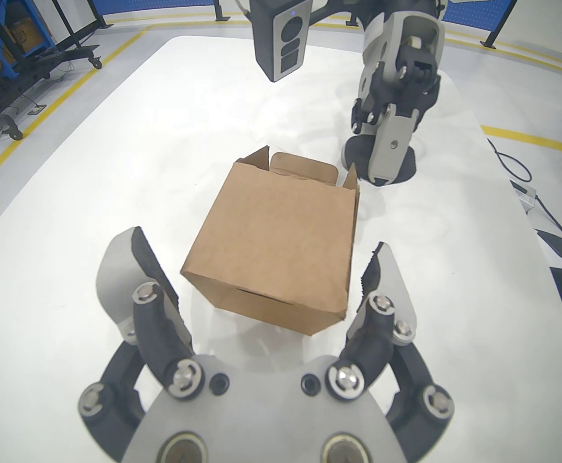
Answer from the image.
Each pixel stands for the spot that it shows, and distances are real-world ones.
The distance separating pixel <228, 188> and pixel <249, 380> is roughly 0.102 m.
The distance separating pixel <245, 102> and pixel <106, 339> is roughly 0.336 m.
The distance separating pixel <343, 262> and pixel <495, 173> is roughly 0.320 m.
